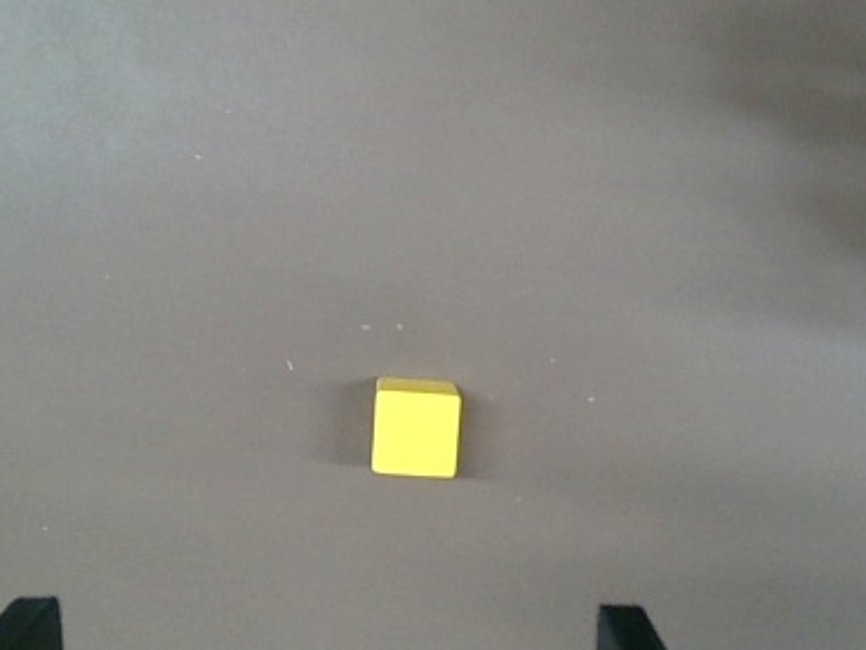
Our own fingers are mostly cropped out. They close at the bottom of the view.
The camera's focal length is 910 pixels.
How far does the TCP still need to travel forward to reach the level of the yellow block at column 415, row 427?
36.7 cm.

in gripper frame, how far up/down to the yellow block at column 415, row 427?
Down: 6.0 cm.

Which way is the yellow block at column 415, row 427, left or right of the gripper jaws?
Right.

